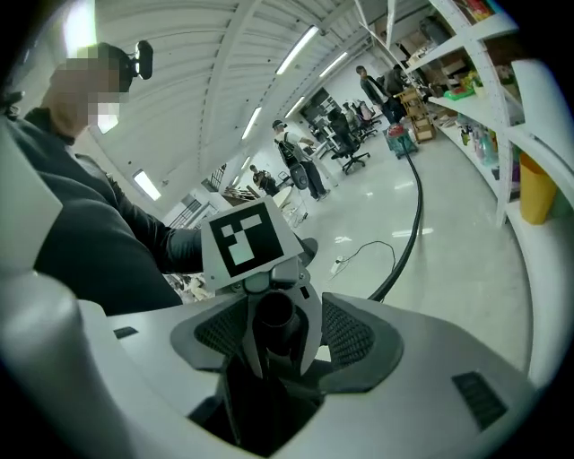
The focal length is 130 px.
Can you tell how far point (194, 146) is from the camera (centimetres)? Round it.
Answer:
About 261 cm from the camera.
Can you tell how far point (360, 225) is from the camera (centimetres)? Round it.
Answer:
136 cm, roughly.
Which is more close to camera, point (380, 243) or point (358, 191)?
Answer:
Looks like point (380, 243).
